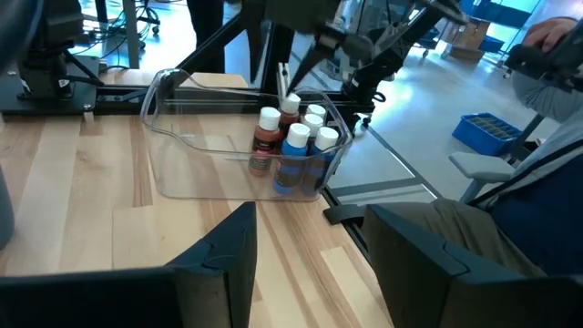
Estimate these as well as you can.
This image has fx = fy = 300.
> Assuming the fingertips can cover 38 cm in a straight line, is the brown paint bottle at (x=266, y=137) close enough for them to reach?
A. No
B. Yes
B
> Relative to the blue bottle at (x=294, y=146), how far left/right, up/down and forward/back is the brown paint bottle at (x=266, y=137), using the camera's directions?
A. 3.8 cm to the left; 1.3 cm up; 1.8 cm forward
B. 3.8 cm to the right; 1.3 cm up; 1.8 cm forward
A
